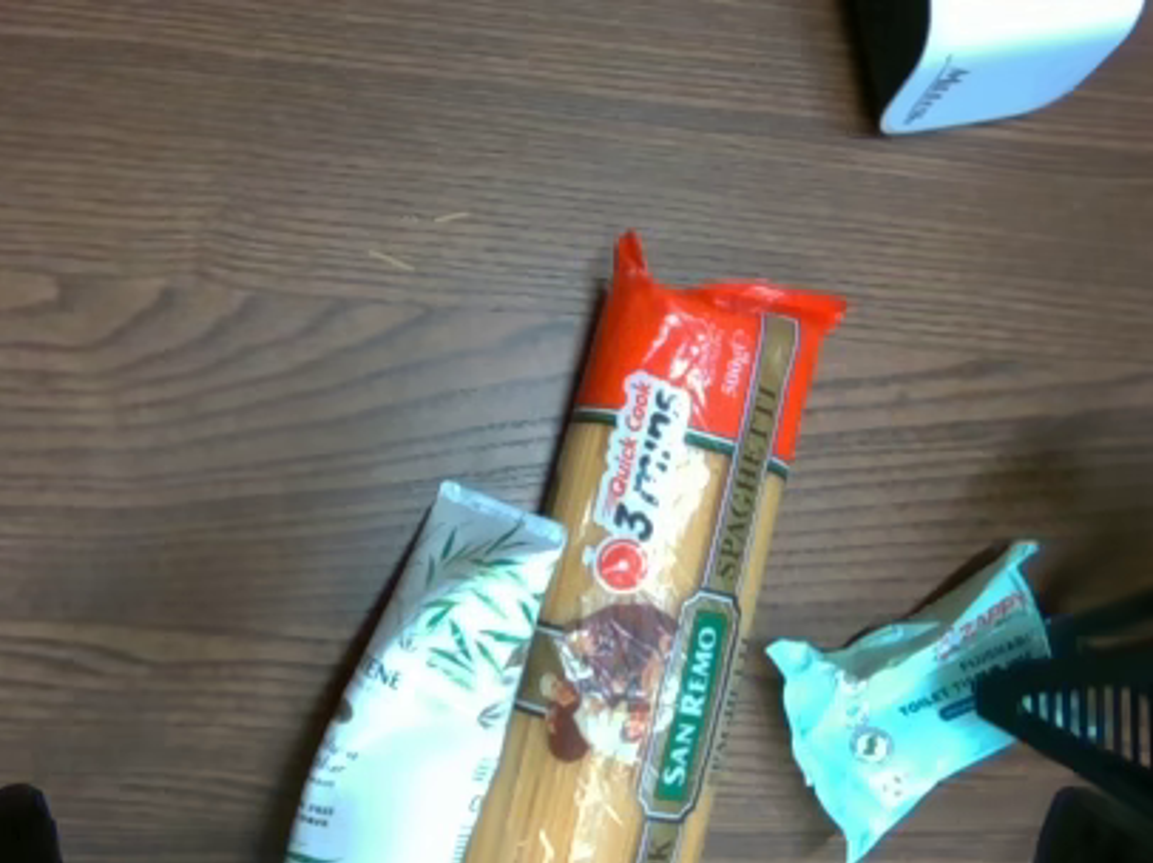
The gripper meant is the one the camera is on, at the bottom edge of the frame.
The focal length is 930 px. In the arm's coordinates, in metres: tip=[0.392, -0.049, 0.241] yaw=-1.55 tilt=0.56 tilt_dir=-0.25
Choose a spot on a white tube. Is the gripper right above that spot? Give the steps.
White tube: at (404, 765)
Where the gripper would land: (423, 669)
Offset right in the image ≈ -0.005 m
Offset up in the image ≈ -0.031 m
Image right, in the arm's axes = (cos(yaw), sin(yaw)) = (cos(-1.55), sin(-1.55)) = (0.021, -1.000)
Image up, in the arm's axes = (-sin(yaw), cos(yaw)) = (1.000, 0.021)
Move = offset right × image right + offset up × image up = -0.005 × (0.021, -1.000) + (-0.031) × (1.000, 0.021) = (-0.031, 0.004) m
Target = tip + move = (0.392, -0.049) + (-0.031, 0.004) = (0.361, -0.045) m
Length of the move = √((-0.031)² + 0.004²) = 0.031 m
Lined up (within 0.02 m)? 0.031 ≥ 0.02, so no
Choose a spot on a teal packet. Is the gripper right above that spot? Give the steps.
Teal packet: at (878, 696)
Where the gripper would land: (423, 669)
Offset right in the image ≈ 0.158 m
Offset up in the image ≈ -0.010 m
Image right, in the arm's axes = (cos(yaw), sin(yaw)) = (cos(-1.55), sin(-1.55)) = (0.021, -1.000)
Image up, in the arm's axes = (-sin(yaw), cos(yaw)) = (1.000, 0.021)
Move = offset right × image right + offset up × image up = 0.158 × (0.021, -1.000) + (-0.010) × (1.000, 0.021) = (-0.007, -0.158) m
Target = tip + move = (0.392, -0.049) + (-0.007, -0.158) = (0.385, -0.207) m
Length of the move = √((-0.007)² + (-0.158)²) = 0.158 m
Lined up (within 0.02 m)? 0.158 ≥ 0.02, so no
